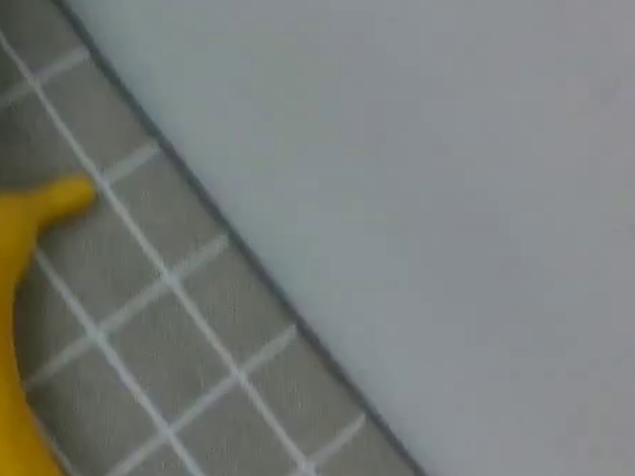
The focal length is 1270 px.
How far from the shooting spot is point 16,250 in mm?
427

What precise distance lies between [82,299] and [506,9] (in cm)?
19.5

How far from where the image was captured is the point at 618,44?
0.335 metres

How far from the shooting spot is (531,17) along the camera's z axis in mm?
347

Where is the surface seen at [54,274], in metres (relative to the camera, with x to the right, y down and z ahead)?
(-0.096, 0.013, 0.461)

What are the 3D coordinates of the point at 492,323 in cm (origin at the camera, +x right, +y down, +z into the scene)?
(5.8, 2.9, 44.6)

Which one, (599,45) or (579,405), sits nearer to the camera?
(599,45)

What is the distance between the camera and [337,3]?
39.5 cm

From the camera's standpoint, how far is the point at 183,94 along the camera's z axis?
48.4 centimetres

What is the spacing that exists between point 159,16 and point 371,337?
0.486 ft

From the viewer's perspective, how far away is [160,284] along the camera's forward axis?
1.587 feet

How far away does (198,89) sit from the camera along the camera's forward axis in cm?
47.5

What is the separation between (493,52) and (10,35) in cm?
19.6

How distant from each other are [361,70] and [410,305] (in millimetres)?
103

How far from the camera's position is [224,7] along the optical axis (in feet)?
1.424

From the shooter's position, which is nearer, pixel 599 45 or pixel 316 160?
pixel 599 45

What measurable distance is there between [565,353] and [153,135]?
6.95 inches

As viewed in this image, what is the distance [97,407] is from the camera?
45.9cm

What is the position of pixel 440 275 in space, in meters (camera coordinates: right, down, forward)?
(0.042, 0.013, 0.449)

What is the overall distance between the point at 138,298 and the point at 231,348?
0.140 feet

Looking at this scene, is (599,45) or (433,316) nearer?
(599,45)
